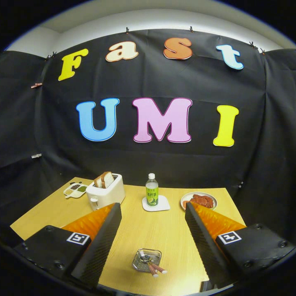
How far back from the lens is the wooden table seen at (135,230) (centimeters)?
Approximately 47.8 cm.
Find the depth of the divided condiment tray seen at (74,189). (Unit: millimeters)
795 mm from the camera.
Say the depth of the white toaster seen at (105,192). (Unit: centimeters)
It's about 55.0 cm away.
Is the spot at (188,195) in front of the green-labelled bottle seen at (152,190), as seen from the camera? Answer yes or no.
No.
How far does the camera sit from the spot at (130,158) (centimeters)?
That's 88.9 cm.
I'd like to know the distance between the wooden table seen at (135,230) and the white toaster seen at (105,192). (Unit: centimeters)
It comes to 23.4 cm.
